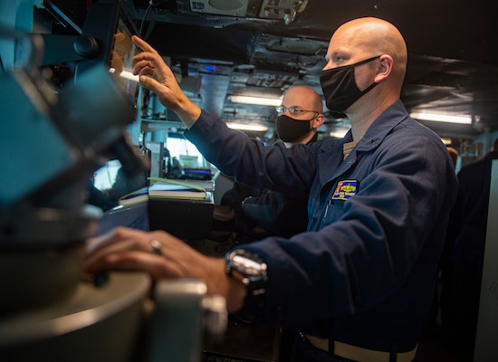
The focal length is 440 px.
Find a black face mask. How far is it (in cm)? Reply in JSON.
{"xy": [342, 86], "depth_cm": 87.2}
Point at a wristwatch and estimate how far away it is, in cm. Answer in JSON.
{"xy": [248, 275], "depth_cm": 48.2}
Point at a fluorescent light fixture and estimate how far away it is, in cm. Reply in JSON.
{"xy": [441, 118], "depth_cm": 326.6}
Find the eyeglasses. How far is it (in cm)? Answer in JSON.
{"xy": [294, 110], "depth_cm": 133.4}
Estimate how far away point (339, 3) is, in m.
1.100
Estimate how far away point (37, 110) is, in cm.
36.7
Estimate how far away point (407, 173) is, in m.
0.627
